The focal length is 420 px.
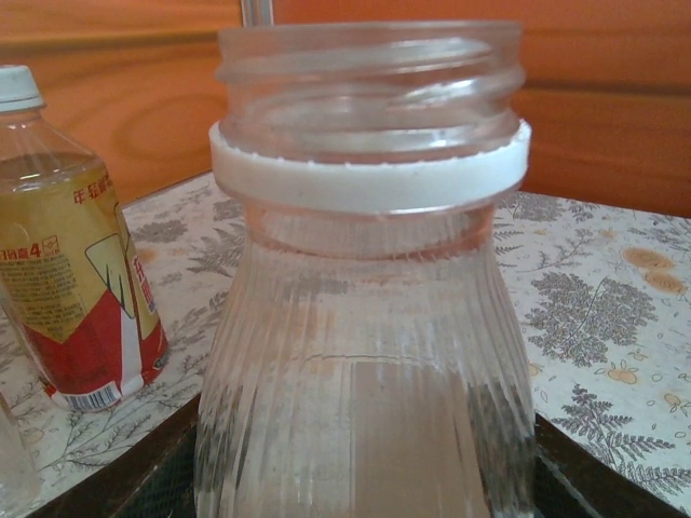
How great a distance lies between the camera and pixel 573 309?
324 millimetres

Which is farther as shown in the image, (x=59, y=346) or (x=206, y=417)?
(x=59, y=346)

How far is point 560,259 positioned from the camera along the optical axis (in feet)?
1.276

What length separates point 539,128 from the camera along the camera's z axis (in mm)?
532

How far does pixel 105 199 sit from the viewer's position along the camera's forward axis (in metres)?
0.214

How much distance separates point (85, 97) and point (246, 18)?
290 millimetres

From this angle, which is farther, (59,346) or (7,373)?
(7,373)

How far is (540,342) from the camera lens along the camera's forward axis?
0.292 meters

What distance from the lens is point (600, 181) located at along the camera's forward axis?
1.724 ft

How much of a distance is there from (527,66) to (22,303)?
550mm

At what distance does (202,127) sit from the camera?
0.654 m

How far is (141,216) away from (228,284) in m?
0.205

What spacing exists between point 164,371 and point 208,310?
0.222ft

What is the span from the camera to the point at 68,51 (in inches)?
18.41

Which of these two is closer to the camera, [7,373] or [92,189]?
[92,189]

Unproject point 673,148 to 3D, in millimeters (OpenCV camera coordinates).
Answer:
(375, -126, 477)

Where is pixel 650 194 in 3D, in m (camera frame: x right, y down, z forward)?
(0.370, -0.077, 0.507)
